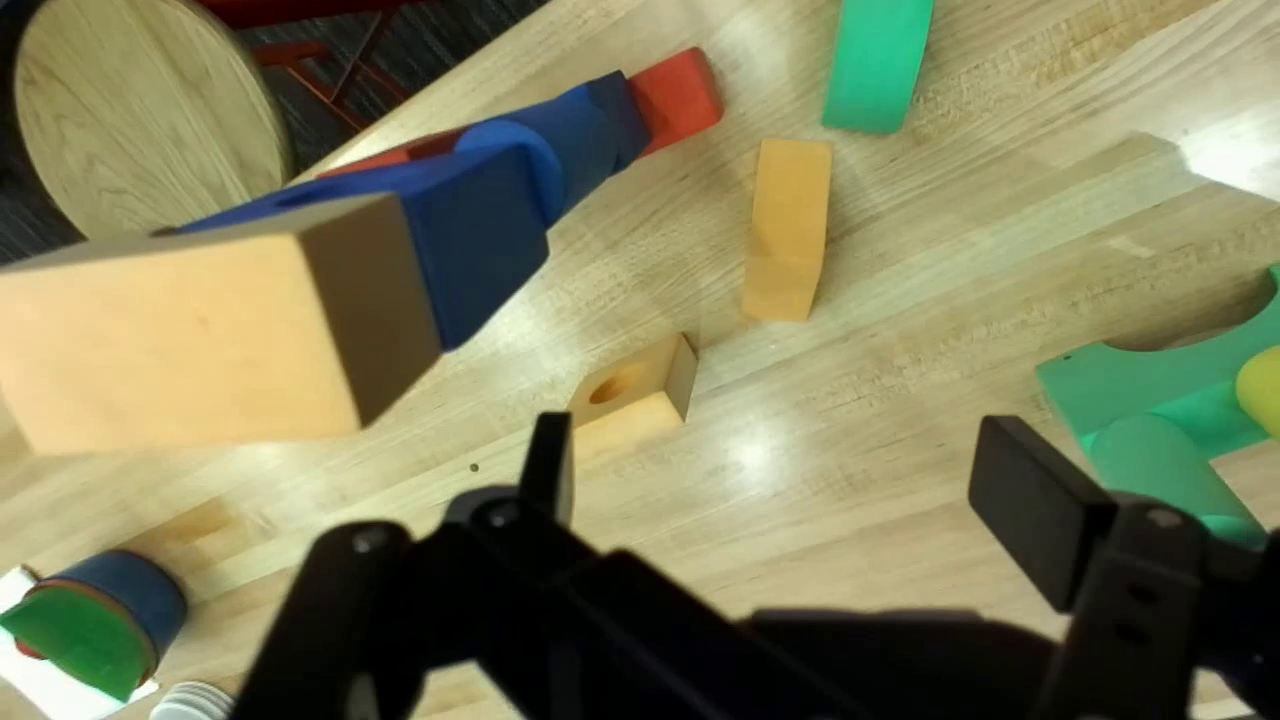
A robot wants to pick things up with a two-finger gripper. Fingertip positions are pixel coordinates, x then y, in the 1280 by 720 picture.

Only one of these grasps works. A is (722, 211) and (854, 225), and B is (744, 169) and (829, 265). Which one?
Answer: A

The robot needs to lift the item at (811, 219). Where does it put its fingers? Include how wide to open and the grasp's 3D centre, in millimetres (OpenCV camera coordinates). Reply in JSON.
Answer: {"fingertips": [[729, 235], [840, 246]], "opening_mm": 58, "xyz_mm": [76, -64, 390]}

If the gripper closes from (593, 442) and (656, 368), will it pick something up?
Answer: No

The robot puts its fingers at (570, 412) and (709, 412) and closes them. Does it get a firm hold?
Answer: Yes

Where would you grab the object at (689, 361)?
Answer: [[612, 356], [662, 444]]

